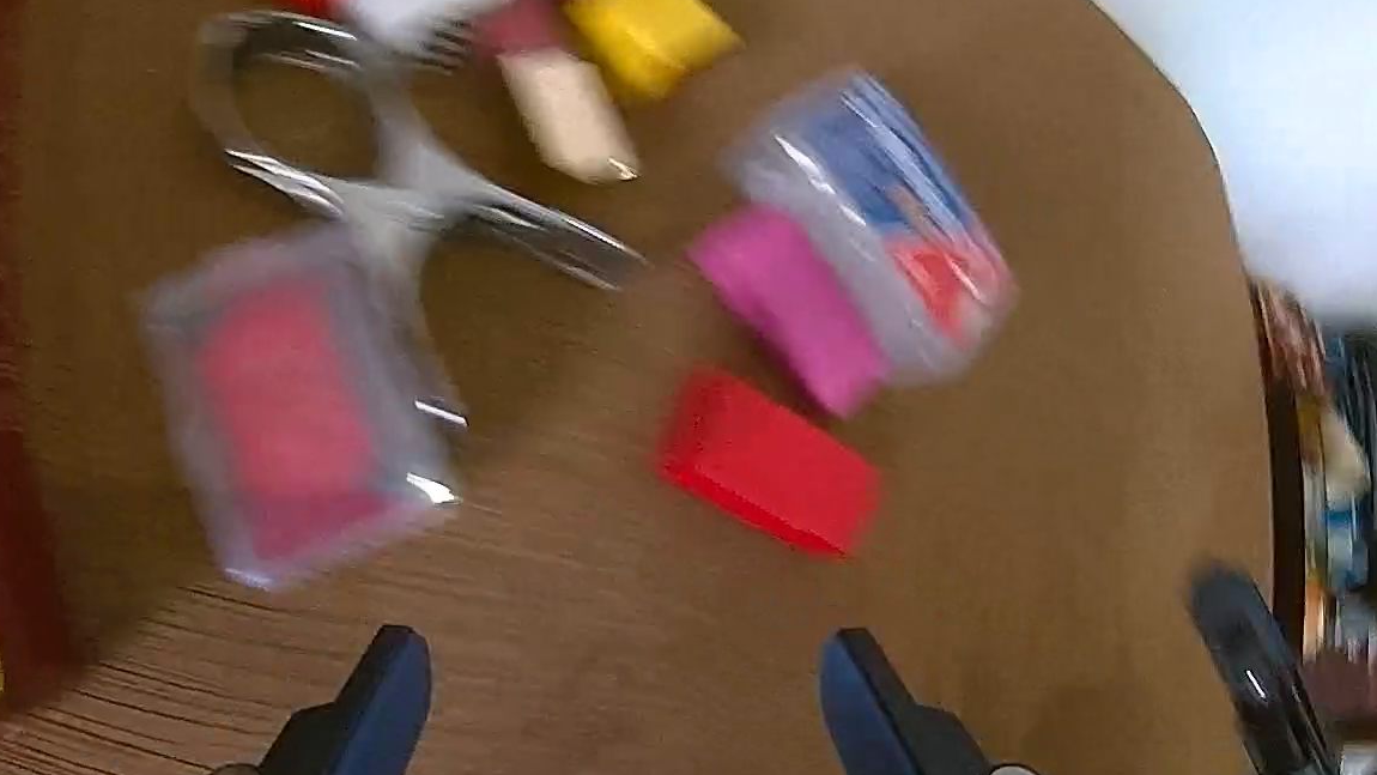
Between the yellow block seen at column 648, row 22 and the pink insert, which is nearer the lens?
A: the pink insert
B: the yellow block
A
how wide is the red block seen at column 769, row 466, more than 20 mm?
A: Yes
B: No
A
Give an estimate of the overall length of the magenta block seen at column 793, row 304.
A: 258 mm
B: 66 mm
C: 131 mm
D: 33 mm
B
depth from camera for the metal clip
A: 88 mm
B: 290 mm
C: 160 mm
C
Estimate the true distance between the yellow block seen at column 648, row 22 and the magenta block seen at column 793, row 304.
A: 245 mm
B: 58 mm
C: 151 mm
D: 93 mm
D
